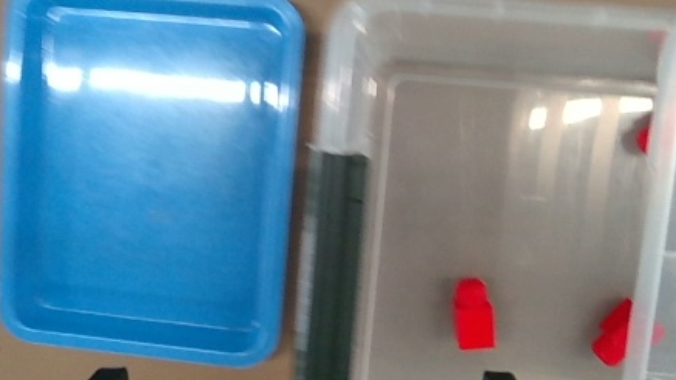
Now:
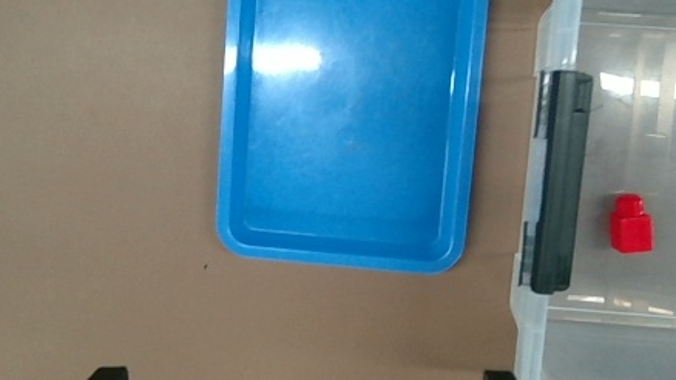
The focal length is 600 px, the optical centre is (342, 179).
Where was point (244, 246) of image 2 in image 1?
[29, 330]
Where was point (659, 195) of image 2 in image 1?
[510, 279]
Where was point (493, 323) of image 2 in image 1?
out of view
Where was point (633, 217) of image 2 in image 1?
[473, 306]
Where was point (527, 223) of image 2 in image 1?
[298, 333]
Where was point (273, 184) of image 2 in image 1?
[68, 257]
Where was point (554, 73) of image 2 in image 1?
[323, 154]
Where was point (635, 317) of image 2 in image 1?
out of view
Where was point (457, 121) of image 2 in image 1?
[272, 189]
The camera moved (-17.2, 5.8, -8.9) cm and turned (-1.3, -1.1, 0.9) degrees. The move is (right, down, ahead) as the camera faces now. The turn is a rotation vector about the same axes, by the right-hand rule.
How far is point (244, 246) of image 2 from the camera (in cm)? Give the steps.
Same point in image 1: (29, 330)
Lens distortion: small
Corrected for the turn = (29, 330) rotated by (1.3, 1.1, -0.9) degrees = (47, 319)
Disparity in x = 47 − 244 = -197 px
Pixels from centre = 47 − 342 = -295 px
Depth = (focal length × move right − pixels from centre × move ahead) / disparity = (600 × (-17.2) − (-295) × (-8.9)) / (-197) = (-10320 − 2625.5) / (-197) = -12945.5 / (-197) = 65.7 cm
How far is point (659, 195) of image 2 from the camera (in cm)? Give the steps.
Same point in image 1: (510, 279)
Lens distortion: small
Corrected for the turn = (510, 279) rotated by (1.3, 1.1, -0.9) degrees = (523, 263)
Disparity in x = 523 − 659 = -136 px
Pixels from centre = 523 − 342 = 181 px
Depth = (focal length × move right − pixels from centre × move ahead) / disparity = (600 × (-17.2) − 181 × (-8.9)) / (-136) = (-10320 − (-1610.9)) / (-136) = -8709.1 / (-136) = 64.0 cm
